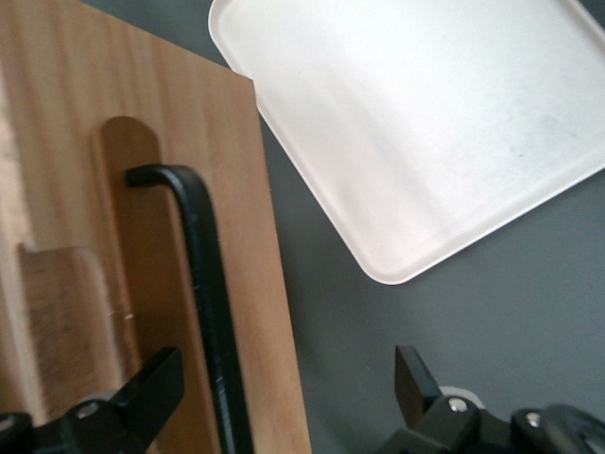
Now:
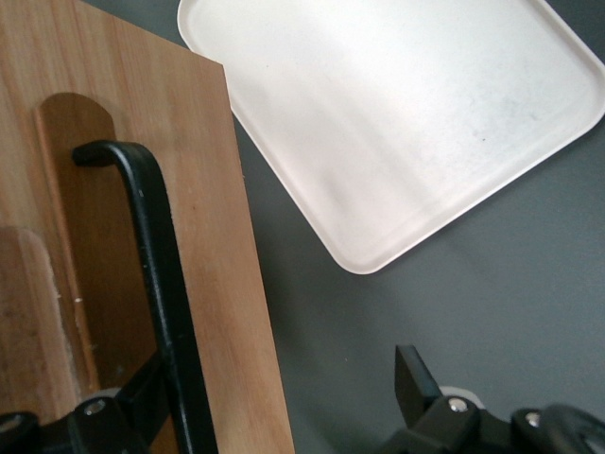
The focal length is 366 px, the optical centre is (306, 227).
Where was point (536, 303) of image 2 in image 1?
[567, 320]
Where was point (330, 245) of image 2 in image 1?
[357, 254]
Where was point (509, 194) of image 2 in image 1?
[544, 211]
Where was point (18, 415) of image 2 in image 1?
on the gripper
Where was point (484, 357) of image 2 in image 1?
[510, 371]
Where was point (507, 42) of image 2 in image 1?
[550, 58]
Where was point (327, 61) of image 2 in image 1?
[362, 69]
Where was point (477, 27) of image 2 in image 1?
[520, 43]
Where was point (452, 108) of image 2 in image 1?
[489, 122]
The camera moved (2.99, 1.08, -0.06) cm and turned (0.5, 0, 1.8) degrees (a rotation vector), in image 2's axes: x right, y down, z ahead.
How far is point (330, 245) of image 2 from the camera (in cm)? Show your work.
Match in image 1: (357, 254)
Lens distortion: small
With the camera's turn undone = (357, 254) rotated by (-0.5, 0, -1.8) degrees = (358, 256)
Disparity in x = 358 − 330 = 28 px
Pixels from centre = 358 − 306 = 52 px
Depth = (focal length × move right − pixels from centre × move ahead) ÷ disparity = (366 × 2.99 − 52 × (-0.06)) ÷ 28 = (1094.34 − (-3.12)) ÷ 28 = 1097.46 ÷ 28 = 39.2 cm
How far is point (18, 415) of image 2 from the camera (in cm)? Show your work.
Match in image 1: it moves with the camera, so can't triangulate
Estimated depth ≈ 9.7 cm
